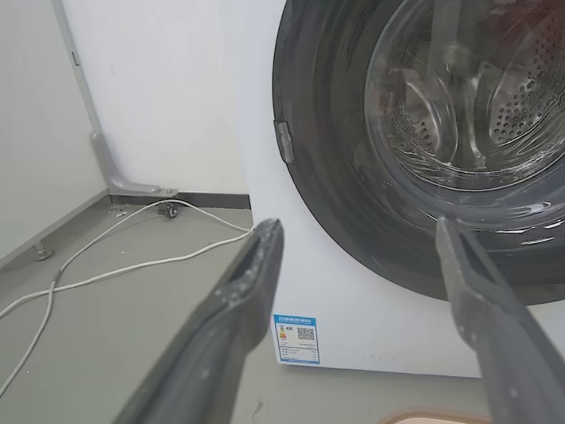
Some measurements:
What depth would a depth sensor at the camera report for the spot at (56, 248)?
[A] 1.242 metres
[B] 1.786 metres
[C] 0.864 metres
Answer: A
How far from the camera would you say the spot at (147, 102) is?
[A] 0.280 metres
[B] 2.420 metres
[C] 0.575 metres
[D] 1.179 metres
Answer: D
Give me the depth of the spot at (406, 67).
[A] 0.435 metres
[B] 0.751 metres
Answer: A
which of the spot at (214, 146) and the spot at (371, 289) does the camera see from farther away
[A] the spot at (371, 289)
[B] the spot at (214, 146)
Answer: B
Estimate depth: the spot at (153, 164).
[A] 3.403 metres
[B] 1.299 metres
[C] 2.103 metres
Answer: B
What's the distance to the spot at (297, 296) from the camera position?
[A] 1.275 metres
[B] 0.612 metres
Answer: B
